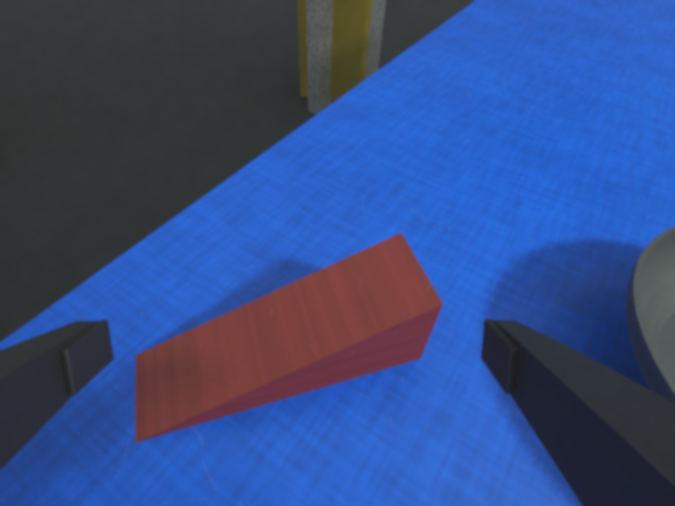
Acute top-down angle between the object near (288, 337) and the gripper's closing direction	18°
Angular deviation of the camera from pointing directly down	41°
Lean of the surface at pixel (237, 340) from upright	70°
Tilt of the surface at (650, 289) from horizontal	44°
